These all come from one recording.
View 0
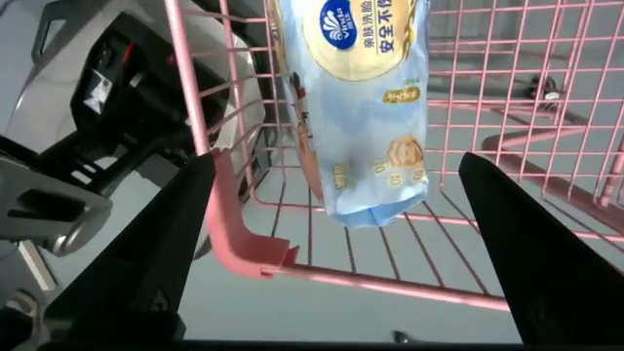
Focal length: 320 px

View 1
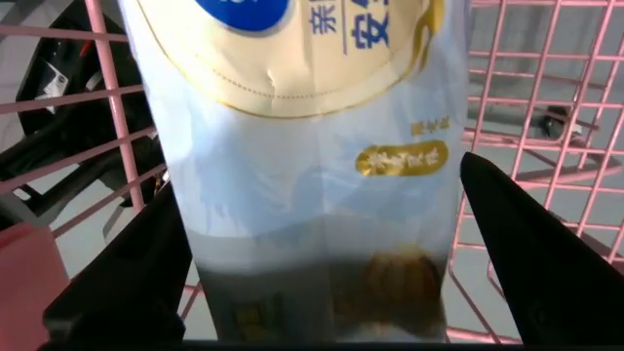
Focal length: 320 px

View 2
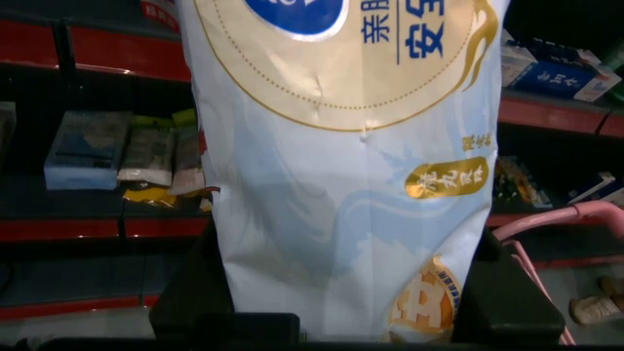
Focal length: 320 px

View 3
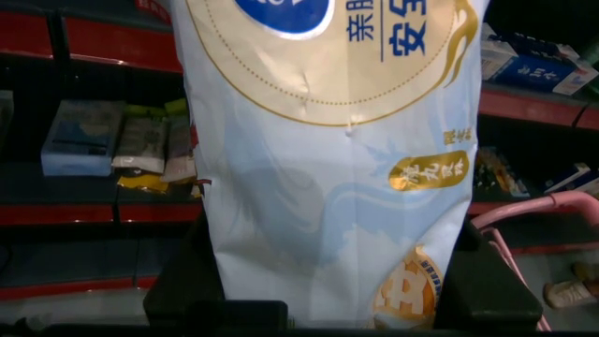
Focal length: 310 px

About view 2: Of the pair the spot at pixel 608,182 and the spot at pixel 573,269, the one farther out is the spot at pixel 573,269.
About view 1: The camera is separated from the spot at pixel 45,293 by 10 centimetres.
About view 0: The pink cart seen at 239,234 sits 21 centimetres from the camera.
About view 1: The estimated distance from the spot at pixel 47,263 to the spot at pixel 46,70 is 72 centimetres.
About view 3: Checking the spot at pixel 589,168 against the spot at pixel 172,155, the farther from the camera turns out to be the spot at pixel 589,168.
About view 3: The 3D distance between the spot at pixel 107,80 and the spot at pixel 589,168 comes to 140 centimetres.
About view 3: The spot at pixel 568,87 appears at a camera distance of 59 centimetres.
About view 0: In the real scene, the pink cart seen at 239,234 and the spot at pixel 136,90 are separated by 66 centimetres, point to point.
